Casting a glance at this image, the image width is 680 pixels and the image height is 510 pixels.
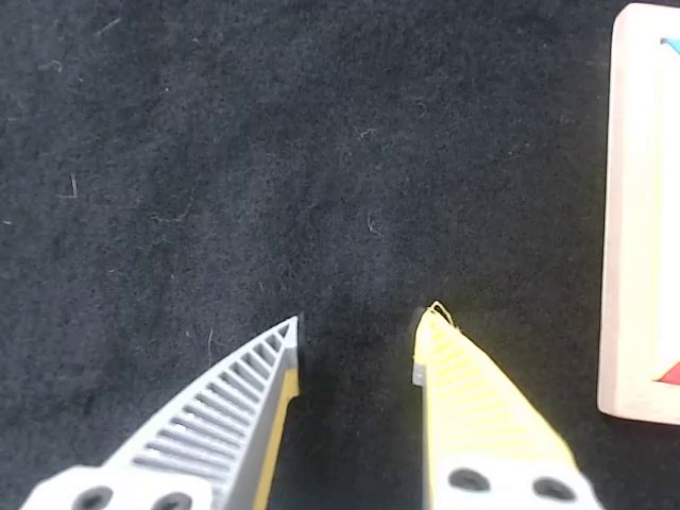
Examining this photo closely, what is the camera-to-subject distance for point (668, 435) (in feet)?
0.43

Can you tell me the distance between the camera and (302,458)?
5.33 inches

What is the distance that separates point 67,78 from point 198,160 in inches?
2.11

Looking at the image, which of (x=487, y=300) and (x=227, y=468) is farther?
(x=487, y=300)

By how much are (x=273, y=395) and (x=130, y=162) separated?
0.09 metres

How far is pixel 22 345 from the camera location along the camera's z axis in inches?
5.72

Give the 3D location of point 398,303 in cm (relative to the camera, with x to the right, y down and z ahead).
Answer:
(1.7, 1.3, 14.0)

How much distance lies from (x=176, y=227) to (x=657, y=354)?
0.14 m

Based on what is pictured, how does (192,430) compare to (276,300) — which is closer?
(192,430)

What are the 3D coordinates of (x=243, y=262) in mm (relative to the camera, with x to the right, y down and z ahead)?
(-29, 2, 145)

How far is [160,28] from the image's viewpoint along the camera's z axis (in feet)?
0.52

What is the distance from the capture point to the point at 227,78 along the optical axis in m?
0.15

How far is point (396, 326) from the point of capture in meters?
0.14

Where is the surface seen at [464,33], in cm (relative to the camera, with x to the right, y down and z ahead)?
(3.9, -7.0, 15.1)

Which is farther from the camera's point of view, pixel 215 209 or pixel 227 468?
pixel 215 209

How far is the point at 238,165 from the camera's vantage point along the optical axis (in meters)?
0.15

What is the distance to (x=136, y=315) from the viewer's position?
0.14 m

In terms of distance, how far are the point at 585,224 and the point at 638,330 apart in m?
0.03

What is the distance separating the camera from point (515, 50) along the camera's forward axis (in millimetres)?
150

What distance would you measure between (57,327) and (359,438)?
9.6cm

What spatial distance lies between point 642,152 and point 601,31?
41 millimetres
